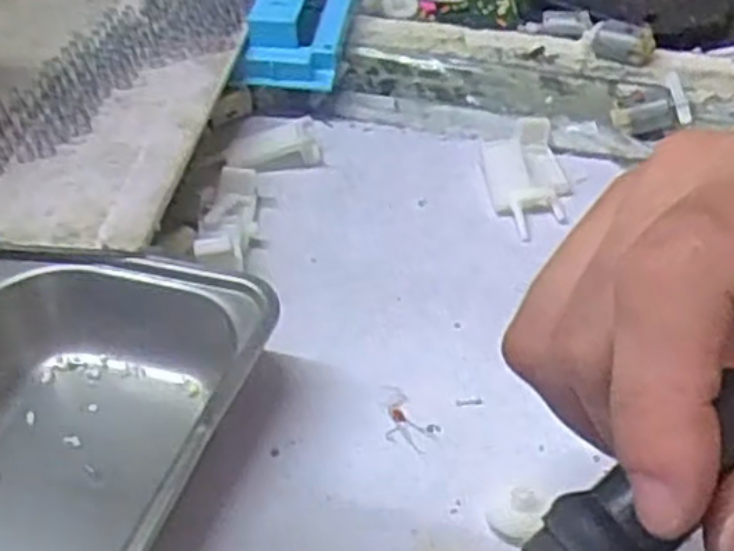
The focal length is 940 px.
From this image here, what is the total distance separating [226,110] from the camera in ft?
1.539

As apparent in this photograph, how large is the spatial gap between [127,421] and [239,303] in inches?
2.31

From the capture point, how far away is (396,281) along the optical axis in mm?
383

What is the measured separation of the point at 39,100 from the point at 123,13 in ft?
0.274

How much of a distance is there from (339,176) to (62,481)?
0.193 m

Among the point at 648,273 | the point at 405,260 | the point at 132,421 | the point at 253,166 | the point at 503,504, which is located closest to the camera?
the point at 648,273

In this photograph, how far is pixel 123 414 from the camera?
0.332 metres

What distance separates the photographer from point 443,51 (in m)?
0.493

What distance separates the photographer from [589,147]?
0.451 meters

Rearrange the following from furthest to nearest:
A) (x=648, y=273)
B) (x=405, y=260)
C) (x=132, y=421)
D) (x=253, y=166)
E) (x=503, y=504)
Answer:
(x=253, y=166), (x=405, y=260), (x=132, y=421), (x=503, y=504), (x=648, y=273)

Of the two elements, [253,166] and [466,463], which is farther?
[253,166]

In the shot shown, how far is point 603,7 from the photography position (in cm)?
52.1

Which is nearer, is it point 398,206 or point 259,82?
point 398,206

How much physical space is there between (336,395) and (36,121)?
177mm

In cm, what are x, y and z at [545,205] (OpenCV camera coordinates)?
(7.8, -3.1, 41.2)

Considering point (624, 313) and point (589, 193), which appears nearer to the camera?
point (624, 313)

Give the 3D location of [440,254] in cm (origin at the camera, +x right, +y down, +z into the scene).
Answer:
(3.1, -0.9, 39.4)

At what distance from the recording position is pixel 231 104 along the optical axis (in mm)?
467

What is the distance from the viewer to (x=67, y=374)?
34.5cm

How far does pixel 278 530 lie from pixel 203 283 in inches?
3.50

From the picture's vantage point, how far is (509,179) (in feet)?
1.375

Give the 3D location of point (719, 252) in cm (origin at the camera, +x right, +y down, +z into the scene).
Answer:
(5.8, -0.4, 15.4)

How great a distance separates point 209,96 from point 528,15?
217 millimetres
